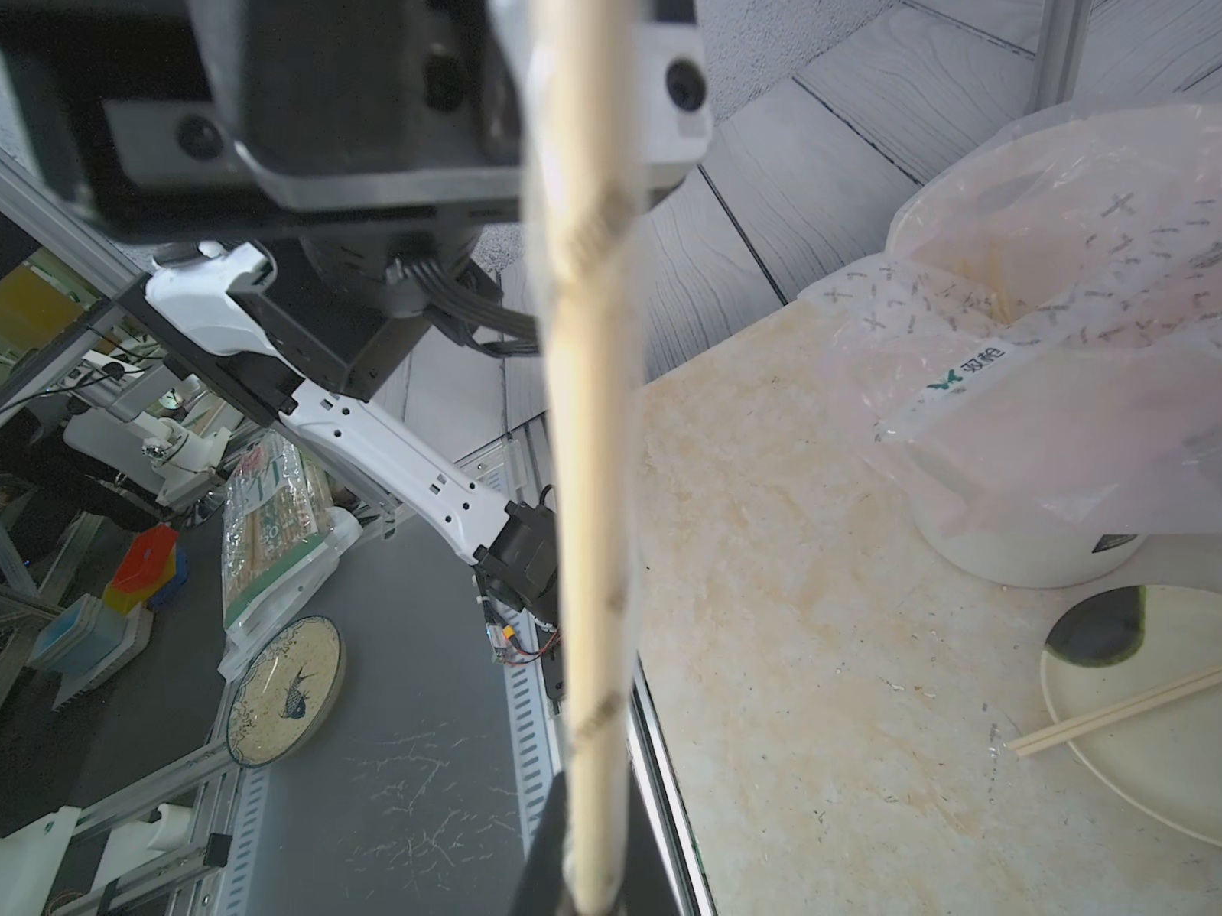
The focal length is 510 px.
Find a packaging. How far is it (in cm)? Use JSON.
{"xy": [1088, 344], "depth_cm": 23.0}
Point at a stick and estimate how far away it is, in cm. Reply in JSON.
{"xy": [1139, 703], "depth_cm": 32.6}
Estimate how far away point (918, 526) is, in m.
0.453
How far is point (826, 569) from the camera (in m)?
0.469
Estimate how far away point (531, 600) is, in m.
0.494
